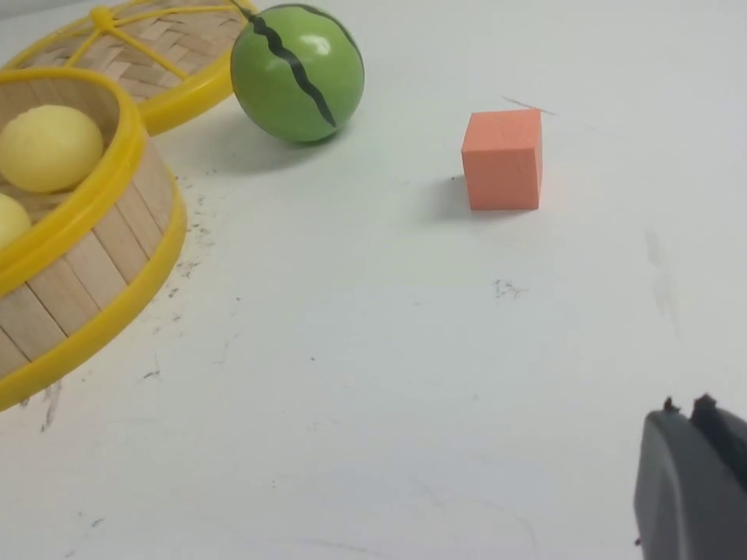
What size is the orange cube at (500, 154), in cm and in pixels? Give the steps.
True size ≈ 4.6 cm
Edges: (500, 111), (502, 209)
Size in the image = sqrt((502 - 500)^2 + (209 - 111)^2) = 98 px
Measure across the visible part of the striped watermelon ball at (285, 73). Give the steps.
True size ≈ 7.1 cm
Edges: (231, 73), (363, 73)
Size in the image = 363 - 231 = 132 px
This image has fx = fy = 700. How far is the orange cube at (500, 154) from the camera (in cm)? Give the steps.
Distance = focal length * true size / size in the image = 700 * 4.6 / 98 = 32.9 cm
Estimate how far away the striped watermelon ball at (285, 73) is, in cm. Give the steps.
Distance = focal length * true size / size in the image = 700 * 7.1 / 132 = 37.7 cm
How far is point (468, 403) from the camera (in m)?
0.271
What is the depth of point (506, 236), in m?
0.332
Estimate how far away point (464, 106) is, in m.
0.418
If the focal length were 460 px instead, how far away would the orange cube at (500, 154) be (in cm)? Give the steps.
Distance = focal length * true size / size in the image = 460 * 4.6 / 98 = 21.6 cm
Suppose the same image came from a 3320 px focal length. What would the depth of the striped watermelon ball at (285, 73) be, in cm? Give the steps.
Distance = focal length * true size / size in the image = 3320 * 7.1 / 132 = 178.6 cm
